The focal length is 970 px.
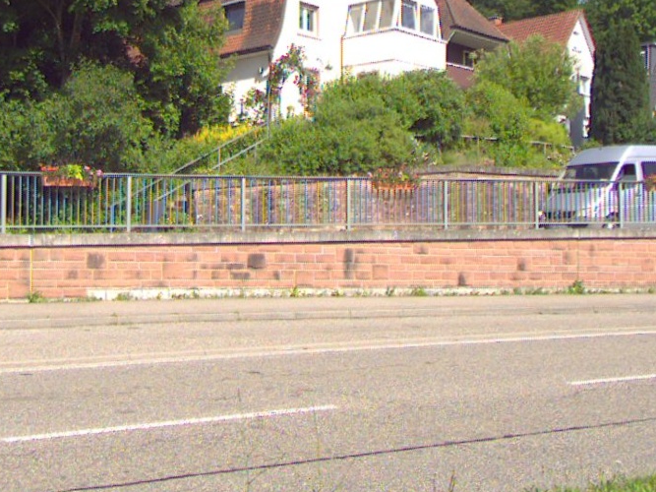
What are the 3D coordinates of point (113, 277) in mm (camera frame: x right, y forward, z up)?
(-3720, 16559, -553)

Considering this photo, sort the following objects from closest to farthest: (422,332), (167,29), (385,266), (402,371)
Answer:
(402,371)
(422,332)
(385,266)
(167,29)

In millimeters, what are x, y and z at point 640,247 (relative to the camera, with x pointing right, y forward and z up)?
(6766, 23063, -16)

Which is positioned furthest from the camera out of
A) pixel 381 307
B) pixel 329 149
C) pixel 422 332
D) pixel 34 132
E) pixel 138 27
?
pixel 138 27

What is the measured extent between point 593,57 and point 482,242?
4789cm

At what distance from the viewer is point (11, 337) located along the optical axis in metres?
10.9

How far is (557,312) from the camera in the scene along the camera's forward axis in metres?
16.6

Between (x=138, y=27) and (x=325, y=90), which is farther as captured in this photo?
(x=138, y=27)

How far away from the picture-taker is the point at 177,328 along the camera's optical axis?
1250cm

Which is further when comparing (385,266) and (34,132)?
(34,132)

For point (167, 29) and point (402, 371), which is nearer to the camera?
point (402, 371)

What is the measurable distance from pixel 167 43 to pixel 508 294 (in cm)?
1649

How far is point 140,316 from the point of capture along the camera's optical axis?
13.8 meters

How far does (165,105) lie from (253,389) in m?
23.8

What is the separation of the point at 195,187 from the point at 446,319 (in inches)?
454

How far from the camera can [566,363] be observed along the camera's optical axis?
35.8 feet

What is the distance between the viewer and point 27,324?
40.8ft

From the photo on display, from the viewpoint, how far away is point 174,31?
31873 mm

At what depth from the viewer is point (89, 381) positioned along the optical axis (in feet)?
27.9

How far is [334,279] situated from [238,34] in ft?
62.6

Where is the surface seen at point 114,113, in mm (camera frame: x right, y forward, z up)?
(-5539, 24623, 3304)

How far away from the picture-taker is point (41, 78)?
94.7ft

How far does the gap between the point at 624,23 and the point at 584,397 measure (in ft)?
196
